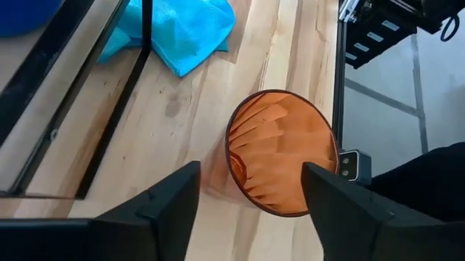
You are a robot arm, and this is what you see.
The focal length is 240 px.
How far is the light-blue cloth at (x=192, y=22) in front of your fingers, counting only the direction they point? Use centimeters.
28.1 cm
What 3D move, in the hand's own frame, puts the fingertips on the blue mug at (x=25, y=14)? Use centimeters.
left: 12.2 cm / up: 7.2 cm / forward: 4.2 cm
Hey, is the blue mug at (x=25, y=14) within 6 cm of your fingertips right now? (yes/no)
no
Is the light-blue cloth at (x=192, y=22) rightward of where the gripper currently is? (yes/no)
no
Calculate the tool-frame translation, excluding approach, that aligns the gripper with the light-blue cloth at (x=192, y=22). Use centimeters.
left: 7.2 cm / up: 9.0 cm
